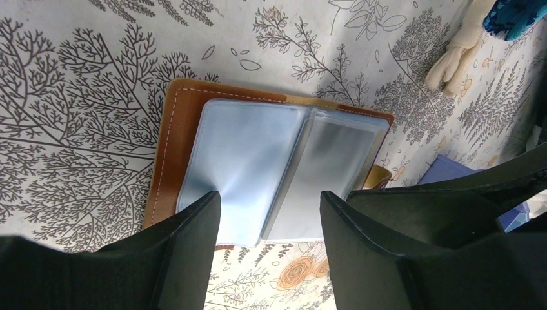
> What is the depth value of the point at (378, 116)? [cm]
18.6 cm
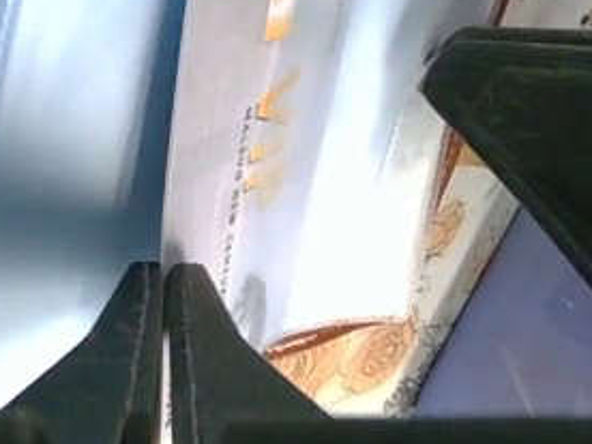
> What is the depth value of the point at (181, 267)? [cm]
14.1 cm
